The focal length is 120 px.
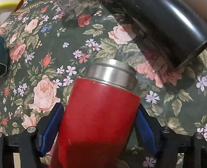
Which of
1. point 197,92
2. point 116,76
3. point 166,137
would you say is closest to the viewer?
point 166,137

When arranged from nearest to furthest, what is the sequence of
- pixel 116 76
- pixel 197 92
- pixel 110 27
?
1. pixel 116 76
2. pixel 197 92
3. pixel 110 27

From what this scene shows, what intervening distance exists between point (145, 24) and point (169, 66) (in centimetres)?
5.7

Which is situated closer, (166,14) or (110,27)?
(166,14)

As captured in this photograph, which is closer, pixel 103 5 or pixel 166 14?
pixel 166 14

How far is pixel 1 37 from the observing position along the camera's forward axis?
0.20 m

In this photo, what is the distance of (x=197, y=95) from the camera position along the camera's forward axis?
112 mm

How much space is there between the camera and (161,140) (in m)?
0.07

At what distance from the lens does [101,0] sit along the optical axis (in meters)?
0.18

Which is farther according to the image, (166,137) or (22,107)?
(22,107)

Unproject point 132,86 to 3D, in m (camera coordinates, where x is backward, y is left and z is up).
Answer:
(-0.095, -0.023, -0.002)

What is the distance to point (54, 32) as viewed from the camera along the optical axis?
0.19 meters

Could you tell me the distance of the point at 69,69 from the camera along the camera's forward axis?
0.535 ft

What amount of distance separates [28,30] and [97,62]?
0.23m

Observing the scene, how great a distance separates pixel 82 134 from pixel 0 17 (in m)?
1.48

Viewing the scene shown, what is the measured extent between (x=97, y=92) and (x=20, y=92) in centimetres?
17.7

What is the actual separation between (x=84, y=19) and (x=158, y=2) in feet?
0.42

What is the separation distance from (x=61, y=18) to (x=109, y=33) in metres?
0.10

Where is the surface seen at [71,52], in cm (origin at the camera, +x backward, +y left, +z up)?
(-16.9, 4.7, 4.6)

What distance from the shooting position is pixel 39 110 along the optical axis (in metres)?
0.16

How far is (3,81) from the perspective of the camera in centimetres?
21.0

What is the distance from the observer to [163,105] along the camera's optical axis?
0.401ft

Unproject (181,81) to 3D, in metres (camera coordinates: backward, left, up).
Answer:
(-0.121, -0.091, 0.002)
